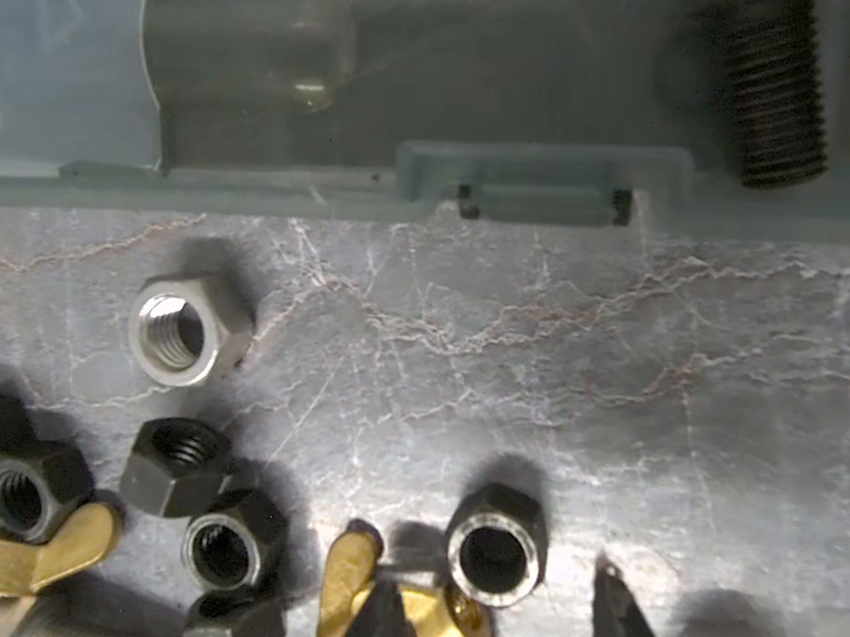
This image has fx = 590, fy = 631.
To reach the black nut at x=496, y=555, the black screw at x=763, y=47 would have to move horizontally in the image, toward the left.
Sliding the black nut at x=496, y=555 over to the black screw at x=763, y=47 would move it in the image in this vertical direction: up.
